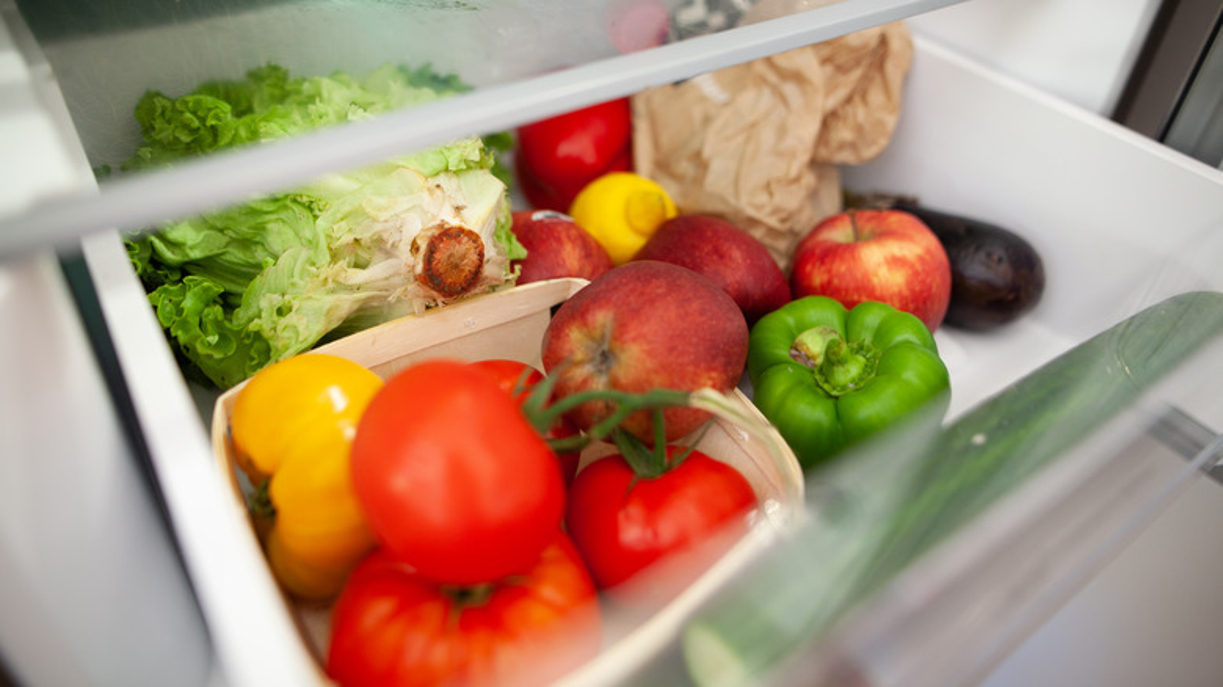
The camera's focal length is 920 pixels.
How far does the yellow tomato at (306,466) lie from the point of view of this shot in cm? Leave out the unit. -> 31.0
How far does the green bell pepper lie from the point of view of this shot in cm? Leave out the unit. -> 43.7
How far does the red apple at (646,342) lie from the point of view of this shot in cm? Leave out the unit. -> 34.8
